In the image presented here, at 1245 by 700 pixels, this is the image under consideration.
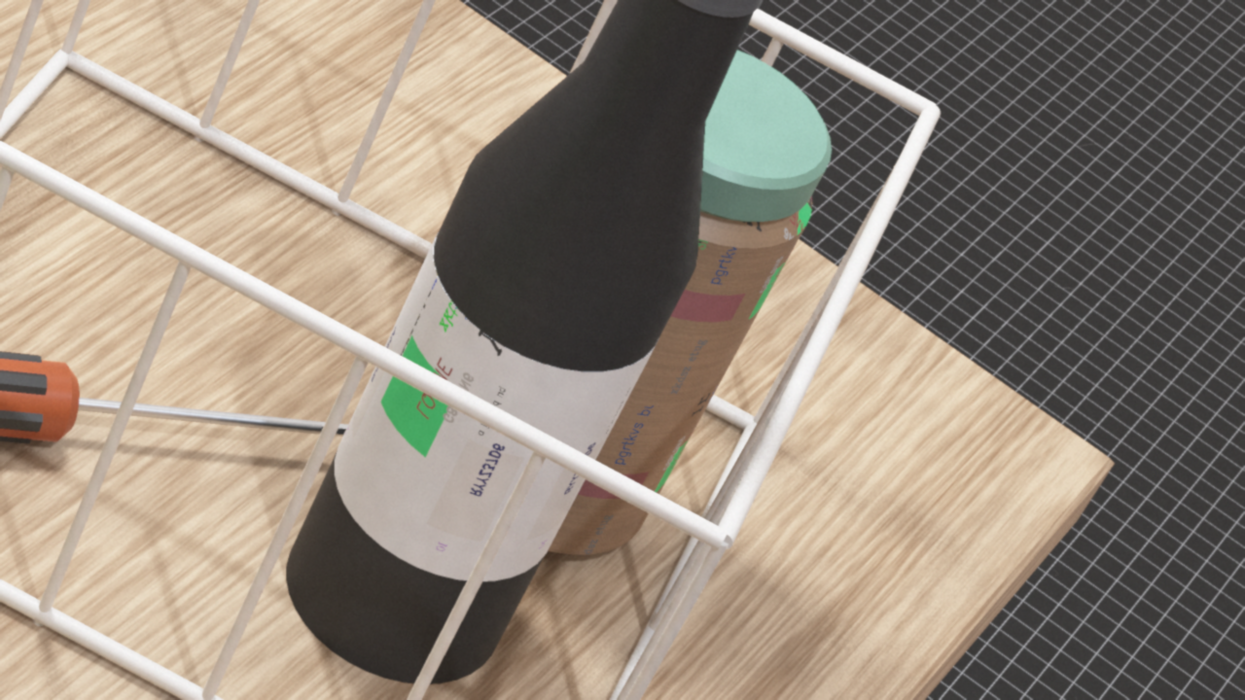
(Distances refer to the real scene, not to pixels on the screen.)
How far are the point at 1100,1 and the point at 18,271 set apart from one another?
1.81m

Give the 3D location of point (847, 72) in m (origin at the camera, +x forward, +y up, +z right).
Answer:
(0.995, 0.075, 0.061)

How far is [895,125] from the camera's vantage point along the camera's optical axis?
8.166 ft

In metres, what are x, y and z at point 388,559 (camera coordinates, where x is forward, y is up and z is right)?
(0.919, -0.053, -0.059)

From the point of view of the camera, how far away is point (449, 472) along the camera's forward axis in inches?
35.36

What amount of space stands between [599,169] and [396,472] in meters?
0.10

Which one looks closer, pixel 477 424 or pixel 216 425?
pixel 477 424

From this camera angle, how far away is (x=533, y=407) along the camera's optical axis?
2.895ft

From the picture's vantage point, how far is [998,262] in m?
2.42

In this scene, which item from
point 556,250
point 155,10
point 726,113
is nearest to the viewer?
point 556,250

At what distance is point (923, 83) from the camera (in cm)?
254.2

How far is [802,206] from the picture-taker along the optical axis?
936 mm

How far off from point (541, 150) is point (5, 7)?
288 millimetres

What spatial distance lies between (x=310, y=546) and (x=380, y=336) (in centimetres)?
11.5

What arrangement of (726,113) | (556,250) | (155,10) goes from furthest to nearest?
(155,10), (726,113), (556,250)

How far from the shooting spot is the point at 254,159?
3.516 feet

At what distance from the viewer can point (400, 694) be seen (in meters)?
0.94

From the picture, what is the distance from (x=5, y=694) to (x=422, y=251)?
23.2 centimetres

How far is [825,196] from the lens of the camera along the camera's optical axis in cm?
239.6

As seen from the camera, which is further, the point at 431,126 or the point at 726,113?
the point at 431,126

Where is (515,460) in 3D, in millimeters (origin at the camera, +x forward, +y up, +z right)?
(894, -27, -26)

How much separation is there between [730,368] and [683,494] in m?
0.06
